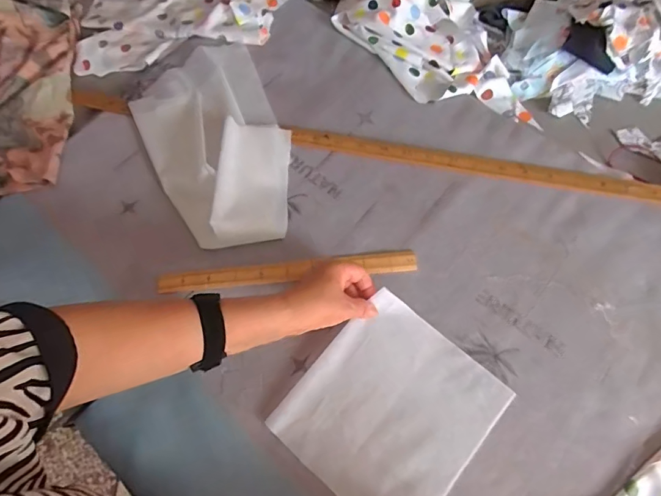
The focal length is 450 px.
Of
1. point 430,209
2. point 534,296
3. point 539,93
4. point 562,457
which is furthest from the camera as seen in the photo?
point 539,93

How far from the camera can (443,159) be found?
0.644 m

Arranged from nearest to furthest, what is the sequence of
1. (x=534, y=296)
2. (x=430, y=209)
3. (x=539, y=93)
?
(x=534, y=296)
(x=430, y=209)
(x=539, y=93)

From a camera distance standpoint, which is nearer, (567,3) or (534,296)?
(534,296)

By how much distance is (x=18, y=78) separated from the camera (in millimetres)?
741

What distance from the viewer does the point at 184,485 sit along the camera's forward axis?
1.618 feet

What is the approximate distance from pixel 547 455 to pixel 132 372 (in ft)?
1.414

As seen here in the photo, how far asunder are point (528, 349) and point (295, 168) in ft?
1.264

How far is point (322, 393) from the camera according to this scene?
1.667 ft

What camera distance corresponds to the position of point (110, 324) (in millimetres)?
375

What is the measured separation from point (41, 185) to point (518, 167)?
2.249 ft

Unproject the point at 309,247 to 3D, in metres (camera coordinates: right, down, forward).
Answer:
(-0.028, -0.001, 0.596)

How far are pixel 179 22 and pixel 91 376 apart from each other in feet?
2.181

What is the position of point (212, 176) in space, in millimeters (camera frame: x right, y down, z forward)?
(-158, -97, 603)

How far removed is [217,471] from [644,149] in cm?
71.8

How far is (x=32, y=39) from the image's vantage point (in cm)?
79.3

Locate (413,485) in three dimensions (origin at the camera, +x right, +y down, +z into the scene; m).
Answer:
(0.087, 0.251, 0.472)

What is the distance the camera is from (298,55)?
748mm

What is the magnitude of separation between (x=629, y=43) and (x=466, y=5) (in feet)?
0.883

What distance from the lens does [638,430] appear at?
482 mm

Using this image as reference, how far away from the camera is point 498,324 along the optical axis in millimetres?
537

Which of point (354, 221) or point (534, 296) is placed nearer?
point (534, 296)

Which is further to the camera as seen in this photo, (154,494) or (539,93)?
(539,93)
